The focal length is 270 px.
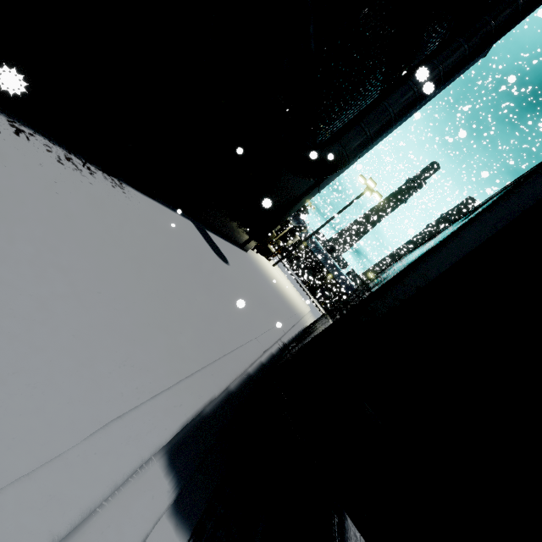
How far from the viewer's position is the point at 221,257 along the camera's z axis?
857cm

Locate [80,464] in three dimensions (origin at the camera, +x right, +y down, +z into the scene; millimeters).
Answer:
(-1115, 1130, 1582)

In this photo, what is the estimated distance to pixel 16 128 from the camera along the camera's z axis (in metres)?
3.53

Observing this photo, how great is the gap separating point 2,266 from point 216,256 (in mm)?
6028

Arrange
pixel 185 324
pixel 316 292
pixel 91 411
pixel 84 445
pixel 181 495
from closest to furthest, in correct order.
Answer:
pixel 84 445, pixel 91 411, pixel 181 495, pixel 185 324, pixel 316 292

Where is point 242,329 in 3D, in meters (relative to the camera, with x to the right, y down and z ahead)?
(-0.59, 1.22, 5.62)

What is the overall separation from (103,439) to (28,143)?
12.7 ft

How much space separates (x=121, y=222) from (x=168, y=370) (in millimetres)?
2613

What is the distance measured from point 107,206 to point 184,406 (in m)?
3.31

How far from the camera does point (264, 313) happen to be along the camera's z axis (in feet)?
27.1

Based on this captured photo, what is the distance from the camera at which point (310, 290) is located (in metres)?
50.6

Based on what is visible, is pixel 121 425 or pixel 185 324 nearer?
pixel 121 425

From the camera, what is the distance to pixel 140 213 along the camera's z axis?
5.23 metres

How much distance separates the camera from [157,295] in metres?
3.65

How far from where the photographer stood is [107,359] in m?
2.29

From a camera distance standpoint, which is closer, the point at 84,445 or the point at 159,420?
the point at 84,445

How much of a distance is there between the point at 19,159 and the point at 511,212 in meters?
4.89

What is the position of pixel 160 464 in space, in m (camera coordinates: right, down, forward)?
(-0.92, 1.60, 2.25)

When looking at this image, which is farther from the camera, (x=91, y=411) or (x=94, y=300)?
(x=94, y=300)

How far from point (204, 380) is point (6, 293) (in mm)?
2011

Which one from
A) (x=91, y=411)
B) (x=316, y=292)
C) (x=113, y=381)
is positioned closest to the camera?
(x=91, y=411)

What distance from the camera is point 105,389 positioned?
2.08 m

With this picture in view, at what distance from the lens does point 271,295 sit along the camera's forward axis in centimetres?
1155
